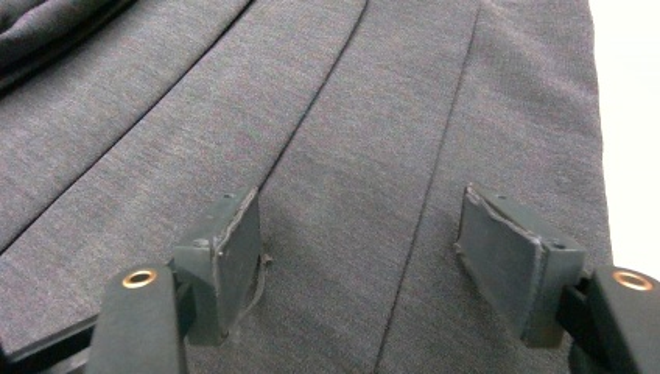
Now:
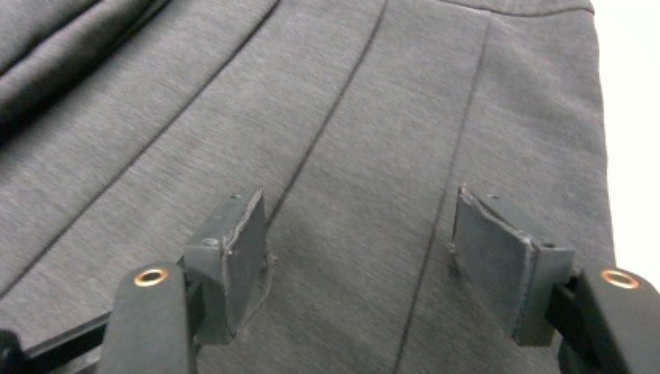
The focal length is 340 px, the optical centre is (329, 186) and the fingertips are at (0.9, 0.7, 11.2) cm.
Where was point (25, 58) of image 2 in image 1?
out of view
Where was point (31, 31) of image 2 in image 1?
[1, 12]
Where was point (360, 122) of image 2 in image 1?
[345, 106]
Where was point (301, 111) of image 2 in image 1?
[284, 95]
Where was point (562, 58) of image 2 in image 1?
[555, 40]
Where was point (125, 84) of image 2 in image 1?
[103, 70]
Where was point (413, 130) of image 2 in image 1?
[400, 114]
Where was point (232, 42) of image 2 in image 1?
[215, 27]
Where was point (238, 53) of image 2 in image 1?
[221, 38]
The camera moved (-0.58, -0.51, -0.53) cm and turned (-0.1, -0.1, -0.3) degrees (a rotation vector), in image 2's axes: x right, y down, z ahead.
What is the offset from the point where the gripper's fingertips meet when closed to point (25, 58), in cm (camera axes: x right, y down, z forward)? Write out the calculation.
In image 1: out of view, so can't triangulate
Estimated depth ≈ 14.4 cm
Right of the camera = (x - centre x) · depth / focal length = (25 - 329) · 14.4 / 340 = -12.9 cm
Down from the camera = (y - centre y) · depth / focal length = (58 - 186) · 14.4 / 340 = -5.4 cm
Offset = (right, down, depth) - fingertips = (-12.9, -5.4, 14.4) - (0.9, 0.7, 11.2) = (-13.8, -6.1, 3.2) cm
Would closing now pinch that exact spot? no
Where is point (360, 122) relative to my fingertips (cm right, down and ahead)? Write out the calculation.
In image 1: (345, 106)
Lens distortion: small
With the camera's turn undone = (345, 106) rotated by (0.1, 0.1, 0.3) degrees = (346, 105)
Parallax in y = 105 - 122 = -17 px
Pixels from centre = 105 - 186 = -81 px
Depth = (focal length · move down - pixels from centre · move ahead) / parallax = (340 · (-0.51) - (-81) · (-0.53)) / (-17) = (-173.4 - 42.93) / (-17) = -216.33 / (-17) = 12.7 cm
Right of the camera = (x - centre x) · depth / focal length = (360 - 329) · 12.7 / 340 = 1.2 cm
Down from the camera = (y - centre y) · depth / focal length = (122 - 186) · 12.7 / 340 = -2.4 cm
Offset = (right, down, depth) - fingertips = (1.2, -2.4, 12.7) - (0.9, 0.7, 11.2) = (0.3, -3.1, 1.5) cm
Would closing now pinch that exact spot? no
